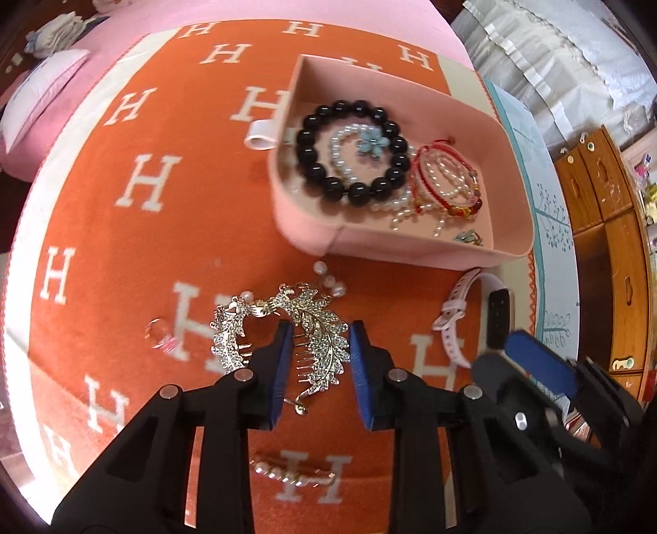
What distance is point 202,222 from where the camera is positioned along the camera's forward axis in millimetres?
147

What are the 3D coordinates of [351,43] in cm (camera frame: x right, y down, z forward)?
(3.5, -26.1, 22.4)

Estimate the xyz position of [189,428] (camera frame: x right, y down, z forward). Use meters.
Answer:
(-0.044, 0.056, 0.060)

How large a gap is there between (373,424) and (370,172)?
6.12 inches

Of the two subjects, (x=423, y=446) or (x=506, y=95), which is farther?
(x=506, y=95)

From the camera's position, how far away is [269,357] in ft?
0.300

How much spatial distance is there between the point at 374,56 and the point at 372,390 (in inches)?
12.48

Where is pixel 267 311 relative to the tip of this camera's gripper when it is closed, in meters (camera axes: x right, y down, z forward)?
(-0.031, -0.005, 0.007)

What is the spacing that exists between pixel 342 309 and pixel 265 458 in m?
0.107

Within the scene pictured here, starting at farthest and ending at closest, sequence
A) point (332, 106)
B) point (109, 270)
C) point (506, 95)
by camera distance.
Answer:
point (506, 95) → point (332, 106) → point (109, 270)

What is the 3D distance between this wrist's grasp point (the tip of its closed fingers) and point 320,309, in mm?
12

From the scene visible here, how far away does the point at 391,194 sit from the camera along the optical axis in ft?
0.530

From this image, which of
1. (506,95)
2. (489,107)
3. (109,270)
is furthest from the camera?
(506,95)

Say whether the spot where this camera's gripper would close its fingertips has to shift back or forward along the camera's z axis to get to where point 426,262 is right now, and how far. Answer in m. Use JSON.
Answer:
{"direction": "forward", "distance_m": 0.022}

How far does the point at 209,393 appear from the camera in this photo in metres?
0.070

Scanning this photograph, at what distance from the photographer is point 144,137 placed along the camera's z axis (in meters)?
0.157

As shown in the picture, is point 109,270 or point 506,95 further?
point 506,95

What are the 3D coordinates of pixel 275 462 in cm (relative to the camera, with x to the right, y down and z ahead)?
(-2.9, 12.5, 11.6)

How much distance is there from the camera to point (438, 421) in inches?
2.42

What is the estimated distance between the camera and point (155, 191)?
14.7 centimetres

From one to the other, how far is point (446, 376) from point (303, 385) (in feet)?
0.315

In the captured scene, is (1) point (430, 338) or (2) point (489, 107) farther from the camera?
(2) point (489, 107)

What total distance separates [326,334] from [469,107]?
20.4 cm

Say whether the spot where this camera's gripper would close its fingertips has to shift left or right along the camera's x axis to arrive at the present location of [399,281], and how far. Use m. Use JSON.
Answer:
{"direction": "right", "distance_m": 0.049}

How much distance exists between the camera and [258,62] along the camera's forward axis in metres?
0.194

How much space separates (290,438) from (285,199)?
0.134 m

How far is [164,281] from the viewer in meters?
0.134
